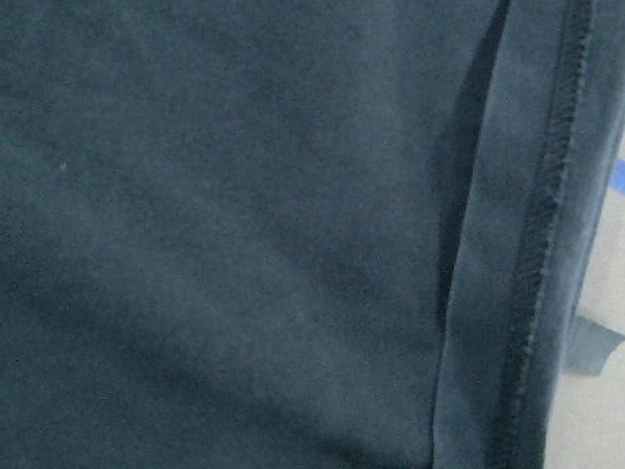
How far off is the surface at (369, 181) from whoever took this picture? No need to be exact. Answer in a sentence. It's 158 millimeters away.
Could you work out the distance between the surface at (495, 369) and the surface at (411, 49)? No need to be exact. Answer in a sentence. I get 86 millimeters.
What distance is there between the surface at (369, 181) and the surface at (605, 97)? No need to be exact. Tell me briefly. 66 millimeters
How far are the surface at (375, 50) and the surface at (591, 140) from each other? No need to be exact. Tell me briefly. approx 61 millimeters
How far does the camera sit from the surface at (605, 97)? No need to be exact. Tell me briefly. Estimated at 160 millimeters.
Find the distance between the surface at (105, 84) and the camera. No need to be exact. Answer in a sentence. I'd estimate 144 millimeters.
